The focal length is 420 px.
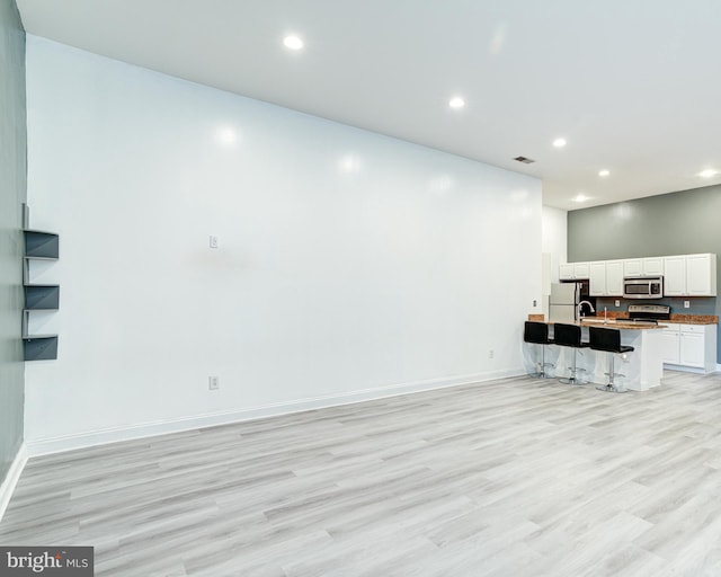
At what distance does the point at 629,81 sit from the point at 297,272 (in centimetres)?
361

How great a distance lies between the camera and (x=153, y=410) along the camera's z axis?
3.68 meters

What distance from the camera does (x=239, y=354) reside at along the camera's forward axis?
4.10m

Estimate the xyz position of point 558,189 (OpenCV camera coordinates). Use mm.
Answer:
(3537, -1764, 7492)

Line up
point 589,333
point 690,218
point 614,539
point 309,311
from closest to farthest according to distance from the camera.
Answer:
1. point 614,539
2. point 309,311
3. point 589,333
4. point 690,218

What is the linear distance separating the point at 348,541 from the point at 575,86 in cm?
416

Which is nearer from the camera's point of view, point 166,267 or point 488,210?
point 166,267

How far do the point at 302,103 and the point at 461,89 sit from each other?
1.59 m

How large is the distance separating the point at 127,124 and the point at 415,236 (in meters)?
3.35

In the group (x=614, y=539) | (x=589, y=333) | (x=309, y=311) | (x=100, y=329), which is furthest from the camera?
(x=589, y=333)

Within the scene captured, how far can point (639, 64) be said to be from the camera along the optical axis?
11.5 feet

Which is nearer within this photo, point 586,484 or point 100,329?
point 586,484

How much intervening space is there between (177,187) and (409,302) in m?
2.98

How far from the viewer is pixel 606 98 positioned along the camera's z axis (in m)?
4.11

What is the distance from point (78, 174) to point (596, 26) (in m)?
4.12

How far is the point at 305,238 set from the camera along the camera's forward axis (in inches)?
179

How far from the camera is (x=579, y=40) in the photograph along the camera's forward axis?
3.20m

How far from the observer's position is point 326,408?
15.0ft

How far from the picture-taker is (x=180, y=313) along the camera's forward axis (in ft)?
12.5

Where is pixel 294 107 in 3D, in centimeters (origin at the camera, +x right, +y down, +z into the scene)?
(-69, -191, 441)

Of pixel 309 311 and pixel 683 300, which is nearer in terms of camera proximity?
pixel 309 311

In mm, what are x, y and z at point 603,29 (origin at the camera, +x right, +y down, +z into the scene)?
(1782, -1898, 3074)

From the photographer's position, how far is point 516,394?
5.23m
